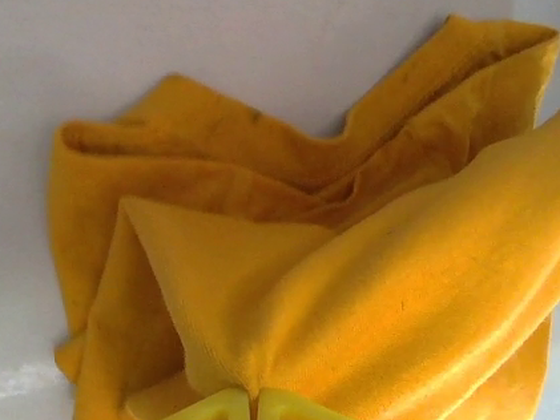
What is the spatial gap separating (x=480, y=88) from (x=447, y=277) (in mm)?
142

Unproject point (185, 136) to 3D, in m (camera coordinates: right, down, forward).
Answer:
(-0.035, -0.028, 0.195)

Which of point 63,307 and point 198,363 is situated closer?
point 198,363

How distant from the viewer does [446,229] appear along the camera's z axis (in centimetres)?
13.3

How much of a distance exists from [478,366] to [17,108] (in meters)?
0.162

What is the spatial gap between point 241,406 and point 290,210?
0.135m

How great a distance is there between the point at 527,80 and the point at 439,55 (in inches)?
1.70

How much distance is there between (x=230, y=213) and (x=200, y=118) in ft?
0.124

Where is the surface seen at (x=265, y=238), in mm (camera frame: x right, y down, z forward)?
(-5, 9, 166)

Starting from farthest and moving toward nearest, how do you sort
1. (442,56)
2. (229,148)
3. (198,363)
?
(442,56)
(229,148)
(198,363)

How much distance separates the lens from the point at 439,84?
0.240m

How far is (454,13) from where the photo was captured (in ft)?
0.799

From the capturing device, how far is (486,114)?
242mm

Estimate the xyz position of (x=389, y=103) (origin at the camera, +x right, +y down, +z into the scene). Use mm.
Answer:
(47, -47, 233)

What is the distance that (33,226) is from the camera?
7.19 inches

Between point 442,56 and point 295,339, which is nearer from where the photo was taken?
point 295,339

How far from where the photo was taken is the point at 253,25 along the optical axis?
0.203m

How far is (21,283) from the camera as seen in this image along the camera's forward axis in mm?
185

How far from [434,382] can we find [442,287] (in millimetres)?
22

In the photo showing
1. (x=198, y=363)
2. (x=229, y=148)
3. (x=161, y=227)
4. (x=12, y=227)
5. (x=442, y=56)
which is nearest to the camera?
(x=198, y=363)

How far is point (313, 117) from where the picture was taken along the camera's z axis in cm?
22.4

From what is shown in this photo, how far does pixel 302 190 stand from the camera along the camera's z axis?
0.220 meters

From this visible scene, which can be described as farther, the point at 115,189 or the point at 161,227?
the point at 115,189
